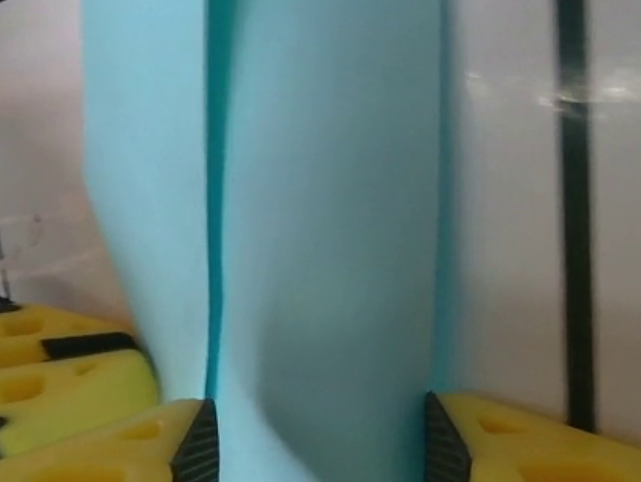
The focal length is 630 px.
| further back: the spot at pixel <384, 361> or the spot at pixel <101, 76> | the spot at pixel <101, 76> |
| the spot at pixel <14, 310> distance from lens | 17 centimetres |
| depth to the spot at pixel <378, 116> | 9 centimetres |
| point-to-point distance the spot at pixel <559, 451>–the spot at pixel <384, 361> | 3 centimetres |
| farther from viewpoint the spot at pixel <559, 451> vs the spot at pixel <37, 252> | the spot at pixel <37, 252> |
